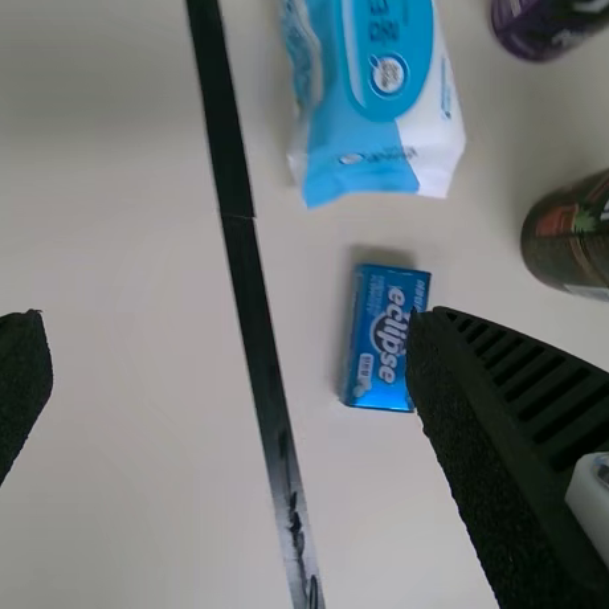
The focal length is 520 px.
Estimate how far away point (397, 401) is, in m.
0.274
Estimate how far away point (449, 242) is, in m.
0.303
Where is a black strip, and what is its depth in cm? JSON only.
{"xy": [295, 526], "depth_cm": 29.6}
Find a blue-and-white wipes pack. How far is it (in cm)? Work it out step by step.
Pixel: (377, 129)
Endpoints: (294, 90), (451, 78)
Size in pixels = sqrt((451 - 294)^2 + (90 - 78)^2) = 157 px
True size ≈ 8.0 cm
Distance = focal length * true size / size in pixels = 520 * 8.0 / 157 = 26.5 cm
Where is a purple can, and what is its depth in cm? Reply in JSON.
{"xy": [546, 13], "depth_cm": 26.3}
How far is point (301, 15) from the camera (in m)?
0.252
